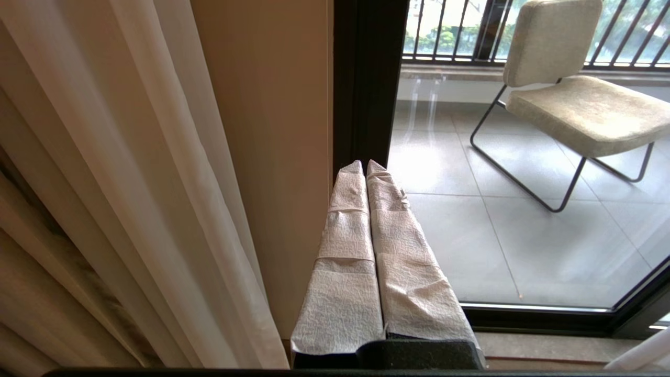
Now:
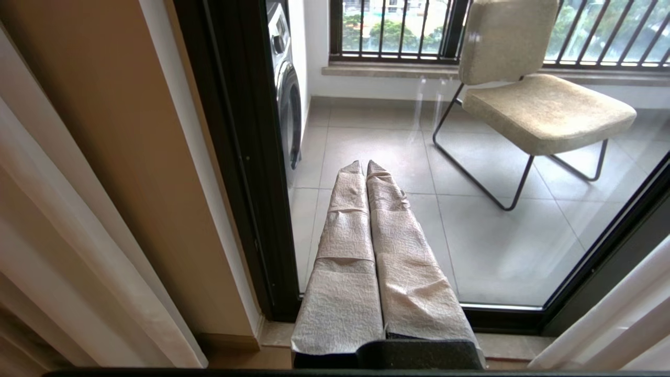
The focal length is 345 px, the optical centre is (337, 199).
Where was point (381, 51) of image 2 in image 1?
[416, 53]
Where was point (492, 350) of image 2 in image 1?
[565, 352]
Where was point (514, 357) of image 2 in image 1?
[589, 359]
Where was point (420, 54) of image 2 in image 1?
[454, 56]
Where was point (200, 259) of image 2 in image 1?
[305, 267]
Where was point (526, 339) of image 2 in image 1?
[597, 341]
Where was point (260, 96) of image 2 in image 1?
[388, 102]
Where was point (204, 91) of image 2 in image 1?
[343, 98]
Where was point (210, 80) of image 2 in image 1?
[351, 87]
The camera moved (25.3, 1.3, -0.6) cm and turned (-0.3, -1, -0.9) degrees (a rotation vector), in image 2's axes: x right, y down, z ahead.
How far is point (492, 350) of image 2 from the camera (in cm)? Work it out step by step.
Match in image 1: (565, 352)
Lens distortion: small
Corrected for the turn = (565, 352) rotated by (0.3, 1, 0.9) degrees = (571, 355)
Shift in x = 571 − 492 = 79 px
Pixels from centre = 571 − 337 = 234 px
Depth = (focal length × move right − pixels from centre × move ahead) ÷ shift = (345 × 25.3 − 234 × (-0.6)) ÷ 79 = (8728.5 − (-140.4)) ÷ 79 = 8868.9 ÷ 79 = 112.3 cm
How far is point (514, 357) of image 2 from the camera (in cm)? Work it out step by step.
Match in image 1: (589, 359)
Lens distortion: small
Corrected for the turn = (589, 359) rotated by (0.3, 1, 0.9) degrees = (595, 363)
Shift in x = 595 − 514 = 81 px
Pixels from centre = 595 − 337 = 258 px
Depth = (focal length × move right − pixels from centre × move ahead) ÷ shift = (345 × 25.3 − 258 × (-0.6)) ÷ 81 = (8728.5 − (-154.8)) ÷ 81 = 8883.3 ÷ 81 = 109.7 cm
